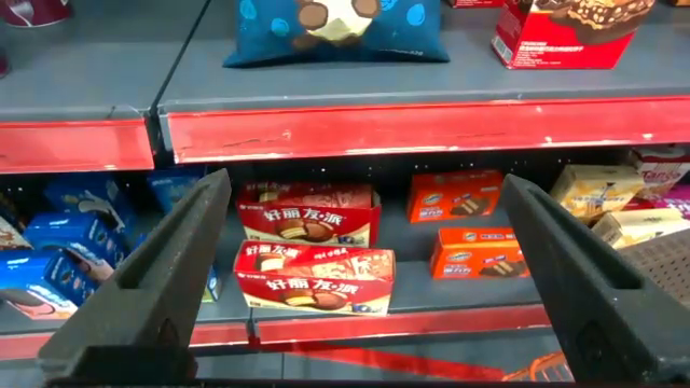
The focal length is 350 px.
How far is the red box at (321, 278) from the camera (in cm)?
51.8
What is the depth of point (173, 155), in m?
0.297
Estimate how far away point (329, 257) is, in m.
0.534
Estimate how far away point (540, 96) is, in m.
0.293
